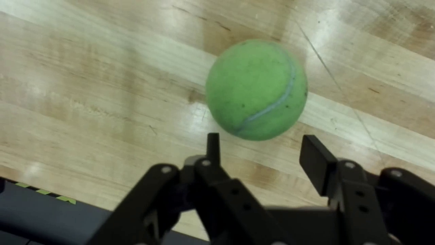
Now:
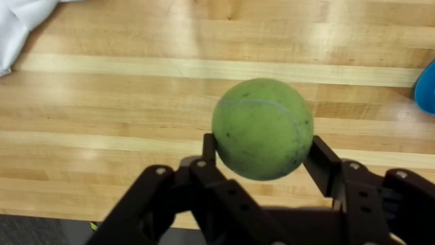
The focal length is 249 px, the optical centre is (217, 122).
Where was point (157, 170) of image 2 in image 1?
on the gripper
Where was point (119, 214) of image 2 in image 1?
on the gripper
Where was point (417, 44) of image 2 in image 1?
out of view
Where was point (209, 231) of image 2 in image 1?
on the gripper
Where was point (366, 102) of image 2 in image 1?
out of view
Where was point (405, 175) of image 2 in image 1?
on the gripper
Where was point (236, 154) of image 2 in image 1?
moved
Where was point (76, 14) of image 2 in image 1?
out of view
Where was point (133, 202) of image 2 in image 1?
on the gripper
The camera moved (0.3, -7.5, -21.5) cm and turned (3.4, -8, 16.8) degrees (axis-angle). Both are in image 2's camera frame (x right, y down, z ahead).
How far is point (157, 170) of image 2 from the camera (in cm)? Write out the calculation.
Match in image 1: it moves with the camera, so can't triangulate
Estimated depth ≈ 11.1 cm
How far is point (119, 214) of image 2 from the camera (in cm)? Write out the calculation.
Match in image 1: it moves with the camera, so can't triangulate
Estimated depth ≈ 8.6 cm
